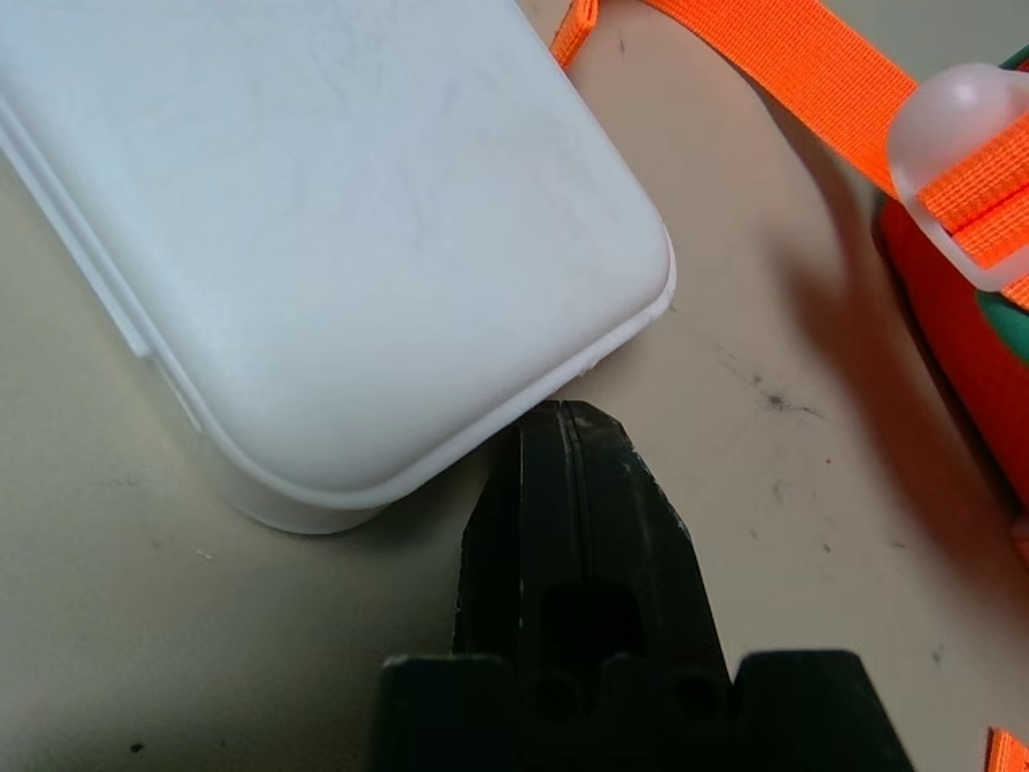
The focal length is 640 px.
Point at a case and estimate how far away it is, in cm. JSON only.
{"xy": [323, 211], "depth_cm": 9.3}
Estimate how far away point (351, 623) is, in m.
0.11
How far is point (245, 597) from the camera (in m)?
0.10
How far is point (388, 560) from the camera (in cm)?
11.2
